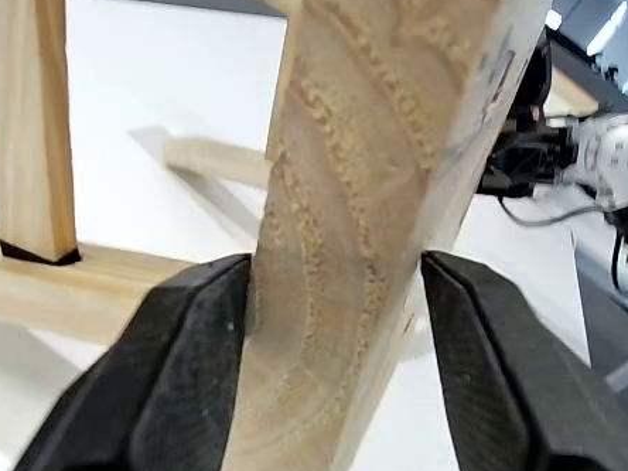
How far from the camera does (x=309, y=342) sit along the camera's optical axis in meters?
0.10

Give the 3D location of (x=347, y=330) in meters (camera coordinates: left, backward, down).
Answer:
(-0.007, -0.093, 0.021)

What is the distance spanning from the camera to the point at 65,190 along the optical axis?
15.3cm

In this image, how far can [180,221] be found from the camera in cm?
31.3

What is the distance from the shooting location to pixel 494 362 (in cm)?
5.7

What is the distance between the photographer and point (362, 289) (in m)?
0.09

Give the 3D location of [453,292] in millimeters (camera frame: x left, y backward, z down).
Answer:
(-25, -75, 10)

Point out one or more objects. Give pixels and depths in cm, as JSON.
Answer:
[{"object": "leg", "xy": [16, 82], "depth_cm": 13.6}]

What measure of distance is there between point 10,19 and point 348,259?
0.384 feet

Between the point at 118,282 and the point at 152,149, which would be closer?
the point at 118,282

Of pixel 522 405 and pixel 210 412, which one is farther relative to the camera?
pixel 210 412

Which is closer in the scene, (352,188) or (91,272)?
(352,188)

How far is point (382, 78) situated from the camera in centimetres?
7.6

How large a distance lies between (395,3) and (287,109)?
27 mm

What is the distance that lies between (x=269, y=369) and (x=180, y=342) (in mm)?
42

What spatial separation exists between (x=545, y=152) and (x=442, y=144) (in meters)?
0.31

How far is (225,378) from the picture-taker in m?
0.09

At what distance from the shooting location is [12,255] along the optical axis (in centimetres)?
16.4
